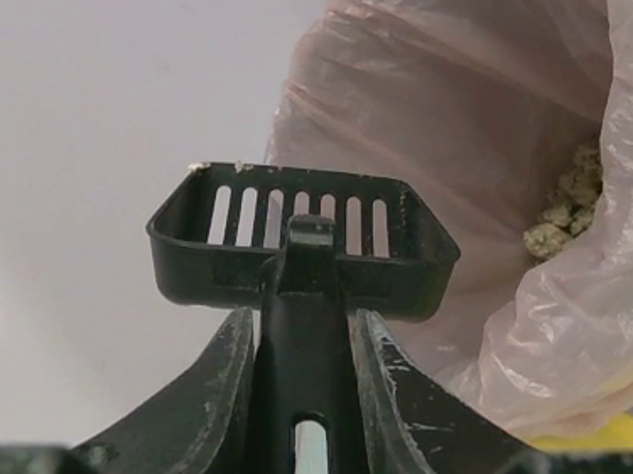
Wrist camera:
Query: Estimate the camera's range to pixel [588, 262].
Result: Looking through the camera, pixel [588, 262] is about 21.7 centimeters away.
Query: Let me know the depth of pixel [4, 48].
Result: The camera sees pixel [4, 48] at a depth of 57.1 centimeters.
Query: Which sits in front relative to the camera, the pinkish liner at [498, 66] or pixel [191, 350]?
Result: Of the pinkish liner at [498, 66] and pixel [191, 350], the shallower in depth is the pinkish liner at [498, 66].
Query: Order pixel [370, 220] and pixel [70, 358] by distance to the camera: which is closest?
Result: Comparing pixel [370, 220] with pixel [70, 358], the nearer to the camera is pixel [370, 220].
Query: How far off is pixel [2, 149] from whoever took this picture?
Result: Relative to the camera, pixel [2, 149] sits at a depth of 56.1 centimeters.
Query: What is the distance between the camera and pixel [625, 149]?
Result: The distance between the lens and pixel [625, 149] is 21.1 centimeters.
